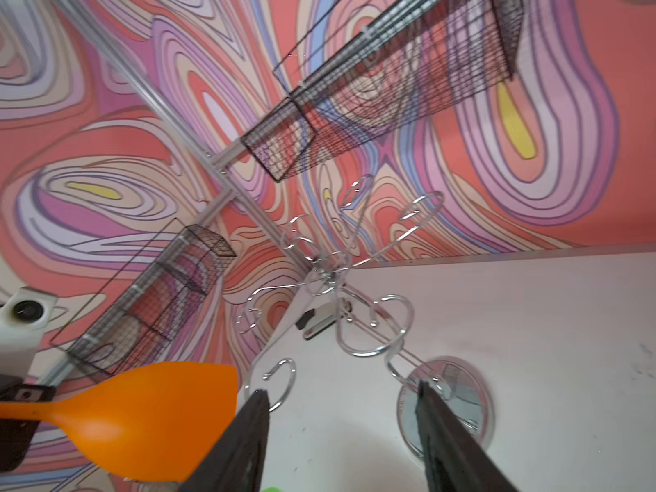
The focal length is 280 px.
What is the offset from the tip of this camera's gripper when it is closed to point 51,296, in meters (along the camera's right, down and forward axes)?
(-0.285, -0.002, 0.197)

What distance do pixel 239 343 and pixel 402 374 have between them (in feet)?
1.822

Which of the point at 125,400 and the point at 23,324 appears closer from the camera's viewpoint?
the point at 125,400

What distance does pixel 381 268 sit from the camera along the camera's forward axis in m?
0.767

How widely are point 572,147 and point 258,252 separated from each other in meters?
0.833

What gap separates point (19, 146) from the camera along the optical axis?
1.986 ft

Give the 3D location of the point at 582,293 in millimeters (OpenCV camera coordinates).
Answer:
(399, 69, 415)

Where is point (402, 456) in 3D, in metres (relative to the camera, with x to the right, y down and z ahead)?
(0.116, 0.306, 0.422)

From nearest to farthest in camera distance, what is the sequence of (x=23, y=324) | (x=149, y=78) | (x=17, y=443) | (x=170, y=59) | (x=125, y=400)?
(x=125, y=400), (x=17, y=443), (x=23, y=324), (x=170, y=59), (x=149, y=78)

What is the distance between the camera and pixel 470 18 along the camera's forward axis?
353 mm

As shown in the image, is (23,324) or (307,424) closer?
(23,324)

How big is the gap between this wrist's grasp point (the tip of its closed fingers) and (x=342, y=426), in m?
0.507

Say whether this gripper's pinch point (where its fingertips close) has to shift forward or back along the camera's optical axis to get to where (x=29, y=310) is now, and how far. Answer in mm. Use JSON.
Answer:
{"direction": "forward", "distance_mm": 188}

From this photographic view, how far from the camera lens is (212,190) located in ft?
2.846

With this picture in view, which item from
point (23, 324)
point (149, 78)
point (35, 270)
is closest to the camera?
point (23, 324)

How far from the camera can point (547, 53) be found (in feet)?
1.121

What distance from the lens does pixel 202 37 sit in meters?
0.591

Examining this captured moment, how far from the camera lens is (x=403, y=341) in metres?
0.555

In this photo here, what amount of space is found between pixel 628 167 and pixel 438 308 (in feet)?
1.162

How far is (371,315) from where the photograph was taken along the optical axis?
64.9 cm

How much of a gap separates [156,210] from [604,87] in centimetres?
92.3

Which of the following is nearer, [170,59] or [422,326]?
[422,326]

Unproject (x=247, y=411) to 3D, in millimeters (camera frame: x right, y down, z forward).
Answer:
(-23, 45, 81)

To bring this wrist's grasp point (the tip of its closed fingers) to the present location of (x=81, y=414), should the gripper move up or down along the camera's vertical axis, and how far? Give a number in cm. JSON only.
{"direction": "down", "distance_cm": 6.1}

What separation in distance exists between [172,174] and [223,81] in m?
0.297

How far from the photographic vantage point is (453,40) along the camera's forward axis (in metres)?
0.379

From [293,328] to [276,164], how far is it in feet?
1.480
